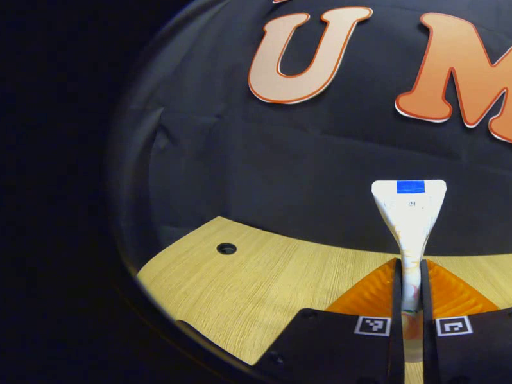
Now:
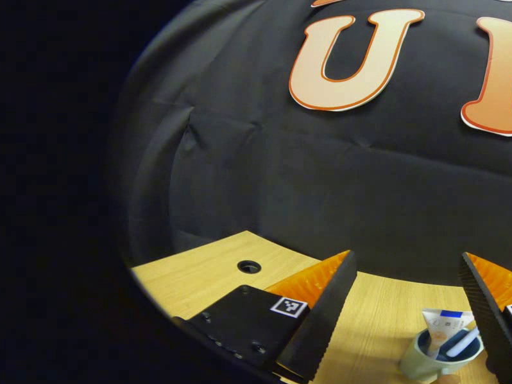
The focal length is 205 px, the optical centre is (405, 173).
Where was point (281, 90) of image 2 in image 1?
[242, 84]
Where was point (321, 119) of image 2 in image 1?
[276, 110]
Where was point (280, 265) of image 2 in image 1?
[252, 244]
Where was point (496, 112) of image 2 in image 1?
[427, 102]
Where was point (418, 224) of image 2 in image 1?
[362, 199]
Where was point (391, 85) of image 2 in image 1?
[337, 79]
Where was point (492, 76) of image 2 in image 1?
[426, 69]
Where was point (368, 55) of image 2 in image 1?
[318, 52]
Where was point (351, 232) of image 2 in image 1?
[308, 210]
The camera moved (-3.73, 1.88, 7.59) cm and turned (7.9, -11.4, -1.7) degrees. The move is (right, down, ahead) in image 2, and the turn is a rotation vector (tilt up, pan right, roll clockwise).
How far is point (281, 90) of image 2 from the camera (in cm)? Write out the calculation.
Same point in image 1: (242, 84)
Lens distortion: too large to triangulate
Estimated depth ~ 45.5 cm
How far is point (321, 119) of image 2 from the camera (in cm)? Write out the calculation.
Same point in image 1: (276, 110)
Lens distortion: too large to triangulate
Estimated depth ~ 42.5 cm
